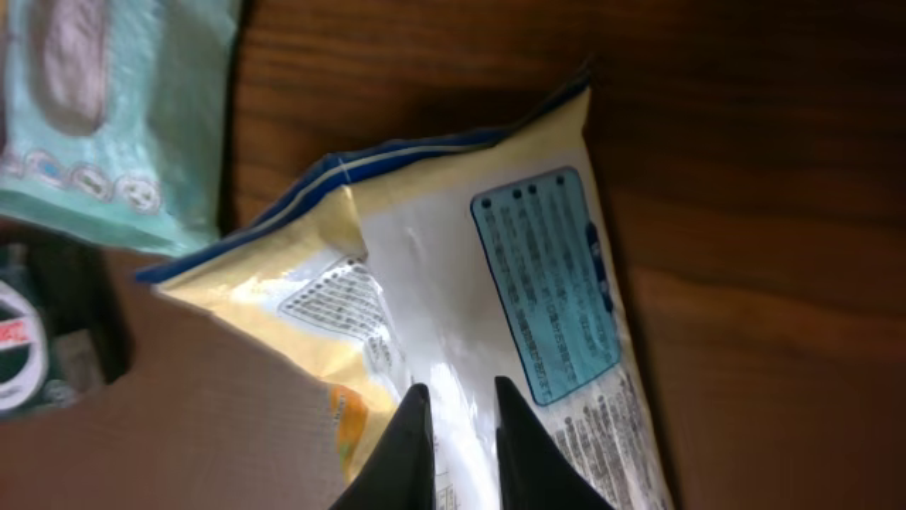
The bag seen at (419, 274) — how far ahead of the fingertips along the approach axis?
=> The bag seen at (419, 274) is 3 centimetres ahead.
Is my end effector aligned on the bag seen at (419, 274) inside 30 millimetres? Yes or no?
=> Yes.
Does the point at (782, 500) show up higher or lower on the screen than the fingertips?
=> The point at (782, 500) is lower in the photo.
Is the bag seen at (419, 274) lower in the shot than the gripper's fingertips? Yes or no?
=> No.
